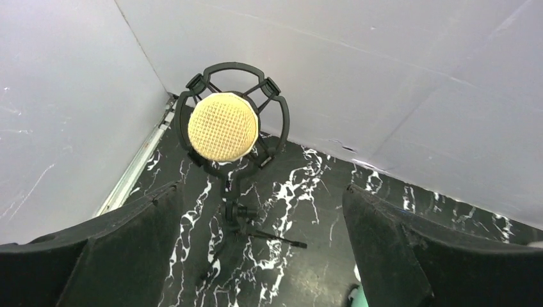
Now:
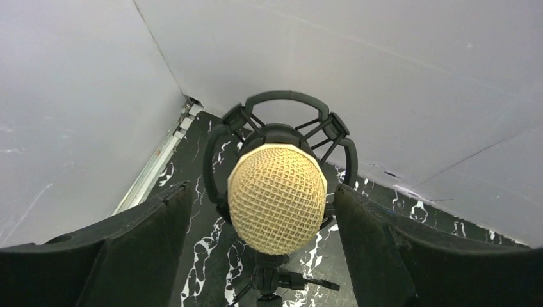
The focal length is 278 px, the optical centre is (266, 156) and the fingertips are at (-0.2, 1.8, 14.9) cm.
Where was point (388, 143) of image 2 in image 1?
[339, 118]
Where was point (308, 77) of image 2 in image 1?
[266, 64]
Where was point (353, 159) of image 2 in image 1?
[287, 115]
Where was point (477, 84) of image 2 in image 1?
[387, 58]
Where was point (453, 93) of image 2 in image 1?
[373, 67]
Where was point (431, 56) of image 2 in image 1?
[349, 38]
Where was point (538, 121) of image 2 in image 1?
[436, 86]
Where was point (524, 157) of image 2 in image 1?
[437, 118]
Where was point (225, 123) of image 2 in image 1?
[190, 88]
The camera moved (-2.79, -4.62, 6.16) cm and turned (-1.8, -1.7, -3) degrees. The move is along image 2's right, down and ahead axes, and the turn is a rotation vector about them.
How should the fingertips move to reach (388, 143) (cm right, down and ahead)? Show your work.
In image 1: (339, 118)
Lens distortion: small
With the camera's turn undone = (339, 118) rotated by (1.8, 1.7, 3) degrees = (350, 113)
Disparity in x = 350 - 388 = -38 px
Pixels from centre = 350 - 266 = 84 px
Depth = (focal length × move right - pixels from centre × move ahead) / disparity = (278 × (-2.79) - 84 × 6.16) / (-38) = (-775.62 - 517.44) / (-38) = -1293.06 / (-38) = 34.0 cm
Right of the camera = (x - centre x) × depth / focal length = (388 - 266) × 34.0 / 278 = 14.9 cm
Down from the camera = (y - centre y) × depth / focal length = (143 - 156) × 34.0 / 278 = -1.6 cm
Offset = (right, down, depth) - fingertips = (14.9, -1.6, 34.0) - (-0.2, 1.8, 14.9) = (15.1, -3.4, 19.1) cm
Between the fingers? no
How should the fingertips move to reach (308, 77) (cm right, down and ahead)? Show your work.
In image 1: (266, 64)
Lens distortion: small
With the camera's turn undone = (266, 64) rotated by (1.8, 1.7, 3) degrees = (279, 54)
Disparity in x = 279 - 308 = -29 px
Pixels from centre = 279 - 266 = 13 px
Depth = (focal length × move right - pixels from centre × move ahead) / disparity = (278 × (-2.79) - 13 × 6.16) / (-29) = (-775.62 - 80.08) / (-29) = -855.7 / (-29) = 29.5 cm
Right of the camera = (x - centre x) × depth / focal length = (308 - 266) × 29.5 / 278 = 4.5 cm
Down from the camera = (y - centre y) × depth / focal length = (77 - 156) × 29.5 / 278 = -8.4 cm
Offset = (right, down, depth) - fingertips = (4.5, -8.4, 29.5) - (-0.2, 1.8, 14.9) = (4.7, -10.2, 14.6) cm
Between the fingers? no
